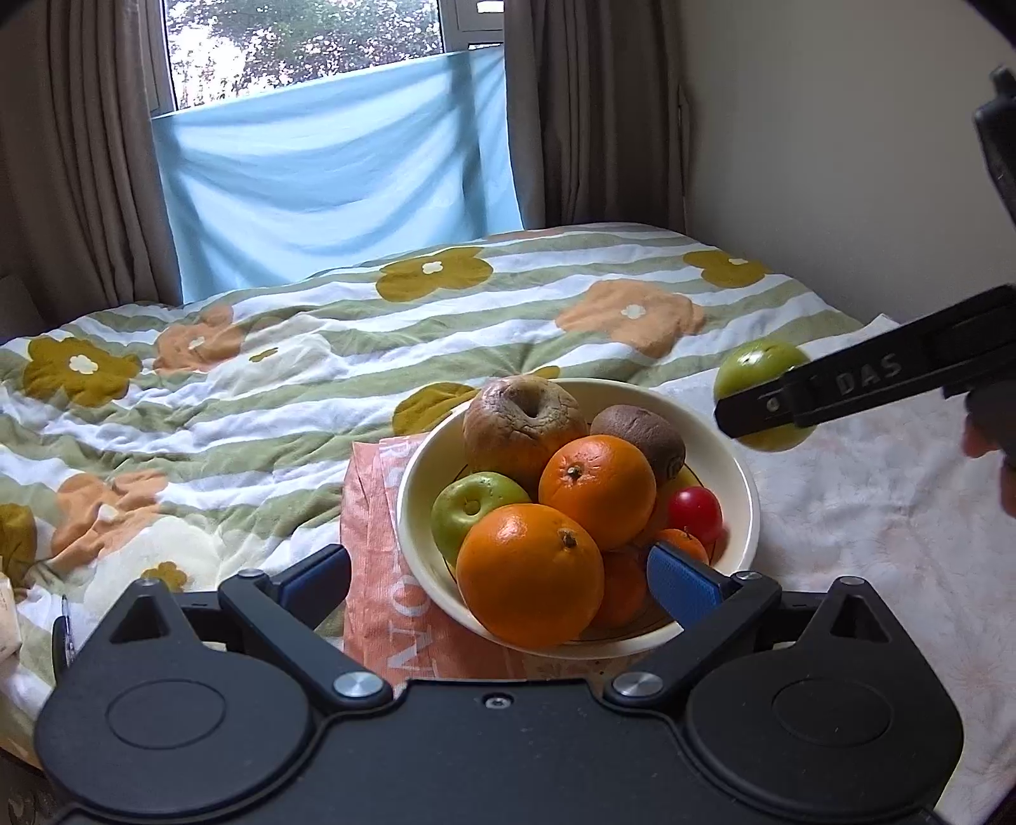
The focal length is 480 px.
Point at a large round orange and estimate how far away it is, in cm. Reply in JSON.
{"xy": [530, 574], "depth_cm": 16.7}
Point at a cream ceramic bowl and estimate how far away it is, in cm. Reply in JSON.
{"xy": [740, 473], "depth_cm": 24.7}
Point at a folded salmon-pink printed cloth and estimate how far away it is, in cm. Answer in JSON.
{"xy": [375, 508], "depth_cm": 28.2}
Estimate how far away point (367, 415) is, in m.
0.694
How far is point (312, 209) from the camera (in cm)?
125.5
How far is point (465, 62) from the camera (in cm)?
111.7
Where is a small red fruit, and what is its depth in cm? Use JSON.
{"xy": [695, 511], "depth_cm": 23.5}
